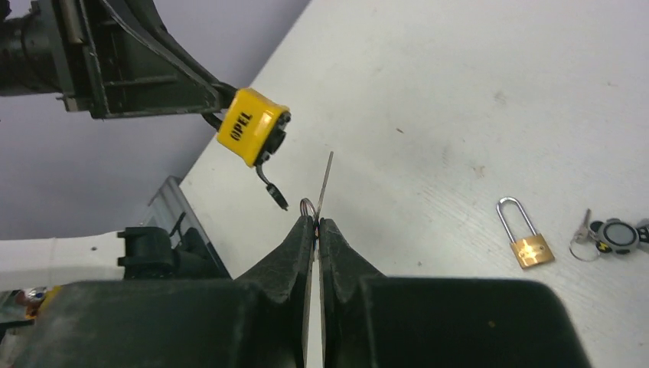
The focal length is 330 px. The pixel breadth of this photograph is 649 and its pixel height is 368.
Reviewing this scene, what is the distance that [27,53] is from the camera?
237 mm

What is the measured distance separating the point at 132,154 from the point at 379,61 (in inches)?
21.35

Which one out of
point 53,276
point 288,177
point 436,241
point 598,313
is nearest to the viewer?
point 598,313

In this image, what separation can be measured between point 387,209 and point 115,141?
1.875ft

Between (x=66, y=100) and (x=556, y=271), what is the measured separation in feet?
1.413

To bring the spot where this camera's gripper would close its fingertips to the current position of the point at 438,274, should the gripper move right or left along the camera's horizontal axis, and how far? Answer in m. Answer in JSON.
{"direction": "right", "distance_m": 0.133}

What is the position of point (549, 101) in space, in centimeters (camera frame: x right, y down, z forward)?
(25.5, -9.2, 36.9)

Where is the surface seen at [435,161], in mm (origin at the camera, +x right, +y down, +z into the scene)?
(144, -28, 421)

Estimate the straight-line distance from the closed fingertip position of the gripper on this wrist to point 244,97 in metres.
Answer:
0.123

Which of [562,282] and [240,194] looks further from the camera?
[240,194]

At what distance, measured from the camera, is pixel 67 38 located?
0.219 metres

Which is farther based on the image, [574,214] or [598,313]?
[574,214]

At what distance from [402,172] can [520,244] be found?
163 millimetres

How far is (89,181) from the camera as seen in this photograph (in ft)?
2.234

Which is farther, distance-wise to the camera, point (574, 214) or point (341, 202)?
point (341, 202)

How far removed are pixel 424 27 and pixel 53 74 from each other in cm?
47.3

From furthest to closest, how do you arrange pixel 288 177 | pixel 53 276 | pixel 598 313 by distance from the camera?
pixel 288 177 > pixel 53 276 > pixel 598 313

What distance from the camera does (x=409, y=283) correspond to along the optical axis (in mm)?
33

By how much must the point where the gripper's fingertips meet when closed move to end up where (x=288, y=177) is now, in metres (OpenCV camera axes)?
(-0.054, -0.028, 0.412)

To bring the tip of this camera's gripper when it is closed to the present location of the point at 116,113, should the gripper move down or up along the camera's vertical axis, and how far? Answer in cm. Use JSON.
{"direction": "up", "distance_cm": 6.8}

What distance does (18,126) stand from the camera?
0.566 meters

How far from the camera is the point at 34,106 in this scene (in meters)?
0.566

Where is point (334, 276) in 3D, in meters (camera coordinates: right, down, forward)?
(0.003, 0.023, 0.081)

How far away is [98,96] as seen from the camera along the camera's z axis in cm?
23.2

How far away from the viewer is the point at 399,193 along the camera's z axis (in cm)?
43.4

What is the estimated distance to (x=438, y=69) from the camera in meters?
0.468

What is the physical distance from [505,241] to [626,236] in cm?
9.5
